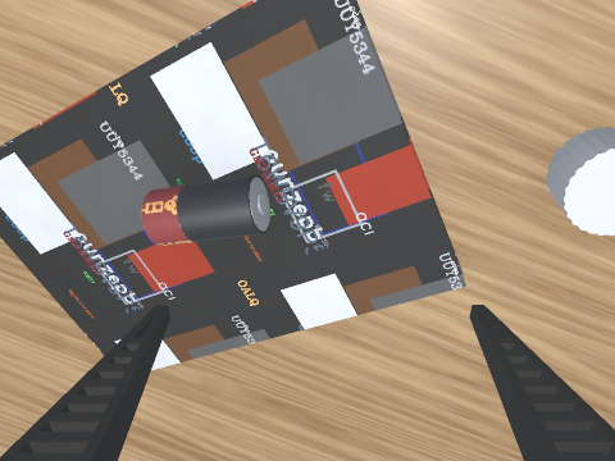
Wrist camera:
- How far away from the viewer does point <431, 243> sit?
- about 202 mm
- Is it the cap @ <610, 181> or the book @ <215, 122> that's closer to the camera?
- the cap
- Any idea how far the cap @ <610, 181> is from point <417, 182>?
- about 71 mm
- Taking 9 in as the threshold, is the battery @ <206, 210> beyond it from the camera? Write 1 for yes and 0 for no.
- 0
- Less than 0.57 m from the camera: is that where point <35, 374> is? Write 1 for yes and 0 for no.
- 1
